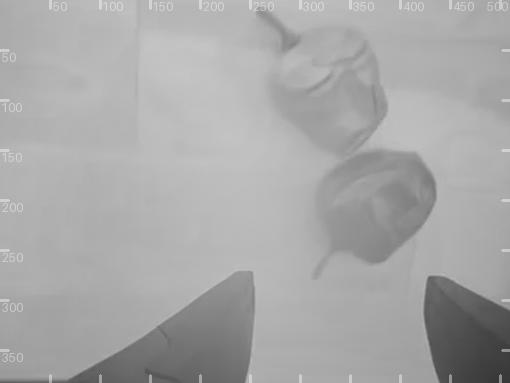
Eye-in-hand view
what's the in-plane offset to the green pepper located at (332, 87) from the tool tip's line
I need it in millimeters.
3mm to the left, then 45mm up

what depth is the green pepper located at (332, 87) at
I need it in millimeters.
116mm

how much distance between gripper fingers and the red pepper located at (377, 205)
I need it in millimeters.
28mm

